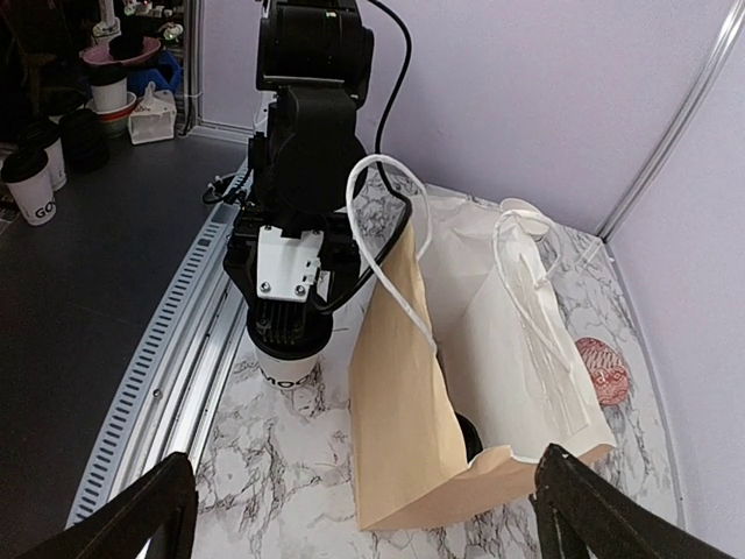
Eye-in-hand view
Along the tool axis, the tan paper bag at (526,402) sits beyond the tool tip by 160 mm.
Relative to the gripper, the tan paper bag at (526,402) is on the right.
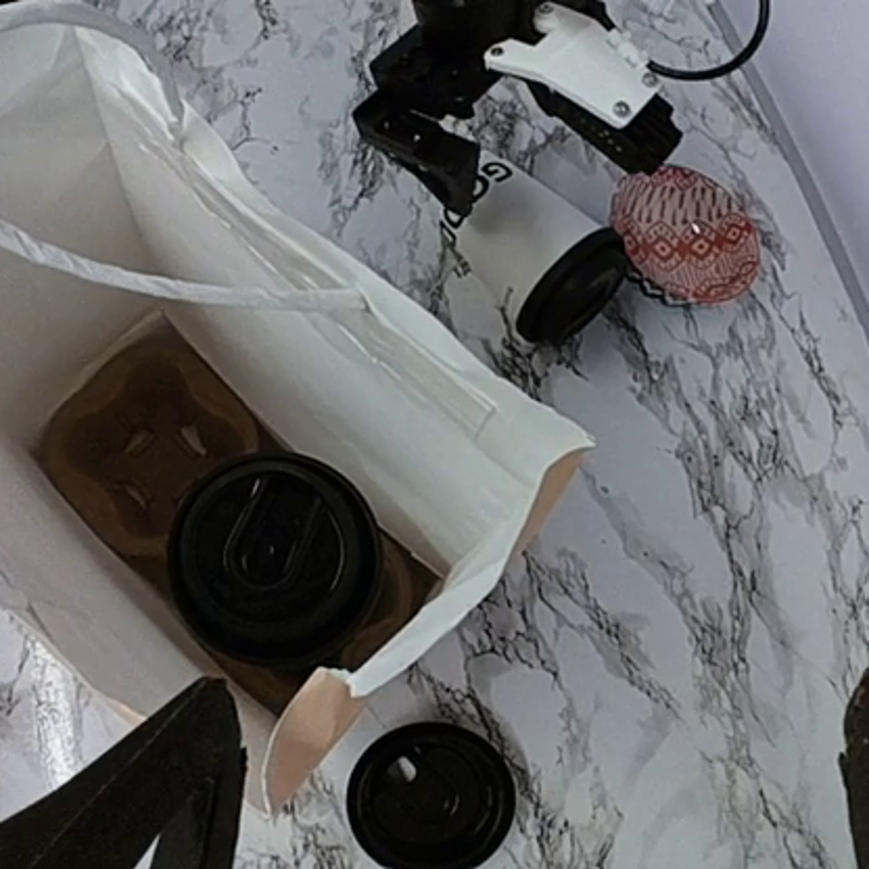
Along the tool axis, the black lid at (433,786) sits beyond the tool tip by 144 mm.
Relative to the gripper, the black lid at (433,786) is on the left.
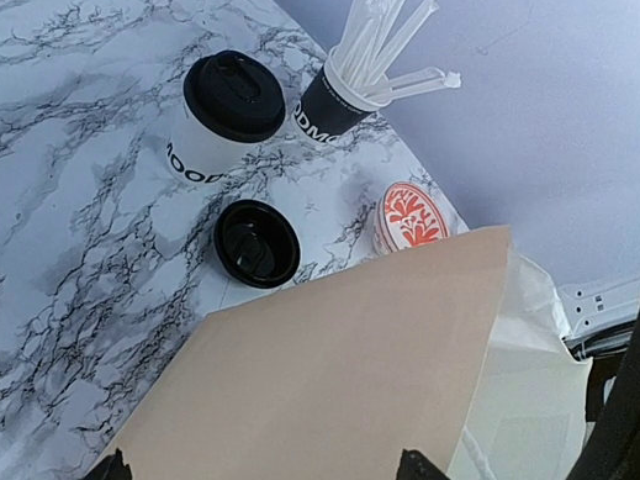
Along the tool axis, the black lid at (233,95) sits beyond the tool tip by 268 mm.
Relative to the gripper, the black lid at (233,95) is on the left.
